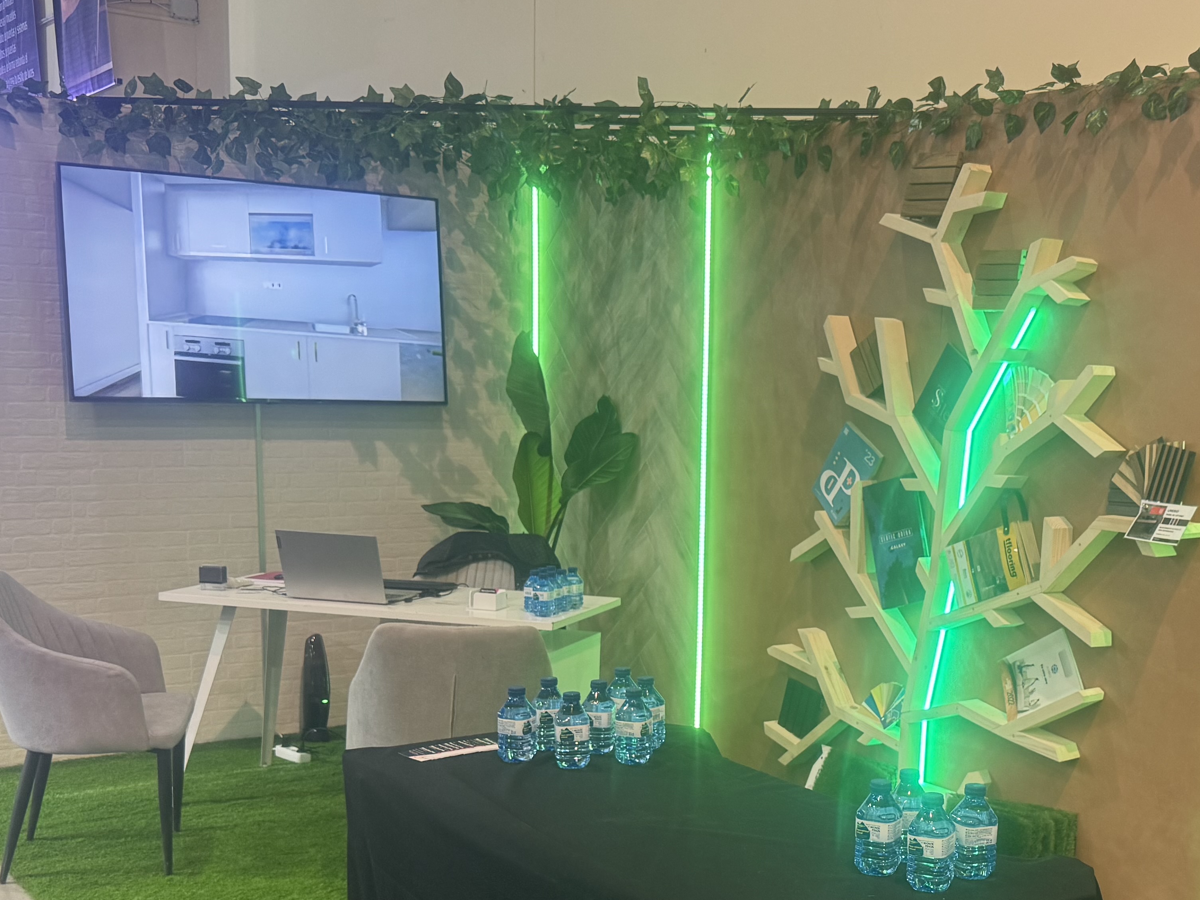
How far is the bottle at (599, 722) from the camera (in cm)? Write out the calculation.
Edges: (595, 678), (607, 755)
Real size ≈ 15.4 cm
Size in the image = √((607 − 595)² + (755 − 678)²) = 78 px
Focal length ≈ 1580 px
Depth = focal length × real size / size in the image = 1580 × 15.4 / 78 = 311.9 cm
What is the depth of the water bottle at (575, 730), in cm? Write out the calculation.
Edges: (572, 691), (572, 769)
Real size ≈ 13.6 cm
Size in the image = 769 − 691 = 78 px
Depth = focal length × real size / size in the image = 1580 × 13.6 / 78 = 275.5 cm
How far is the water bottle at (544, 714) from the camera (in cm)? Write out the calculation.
Edges: (546, 676), (546, 754)
Real size ≈ 15.7 cm
Size in the image = 754 − 676 = 78 px
Depth = focal length × real size / size in the image = 1580 × 15.7 / 78 = 318.0 cm
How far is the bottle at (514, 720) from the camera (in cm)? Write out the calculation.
Edges: (515, 685), (515, 763)
Real size ≈ 13.7 cm
Size in the image = 763 − 685 = 78 px
Depth = focal length × real size / size in the image = 1580 × 13.7 / 78 = 277.5 cm
